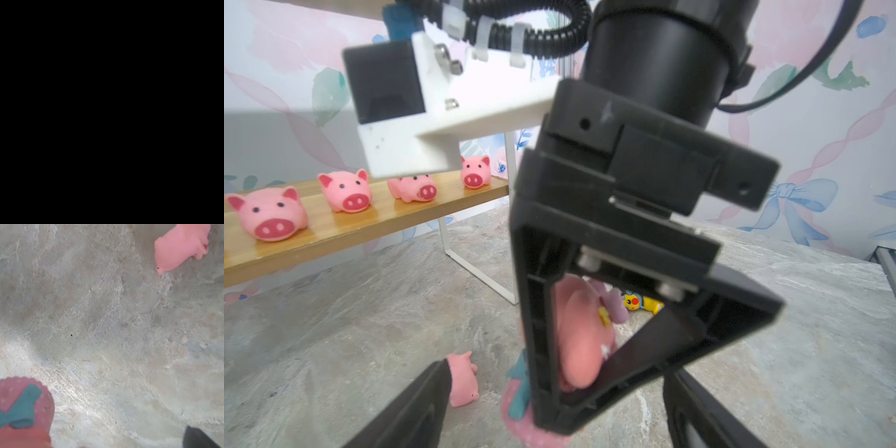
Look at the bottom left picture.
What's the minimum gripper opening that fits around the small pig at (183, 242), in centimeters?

2.5 cm

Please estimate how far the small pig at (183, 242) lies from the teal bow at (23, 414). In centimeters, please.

15.6 cm

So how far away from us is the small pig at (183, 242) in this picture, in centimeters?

17.0 cm

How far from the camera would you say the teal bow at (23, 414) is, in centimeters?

8.7 cm

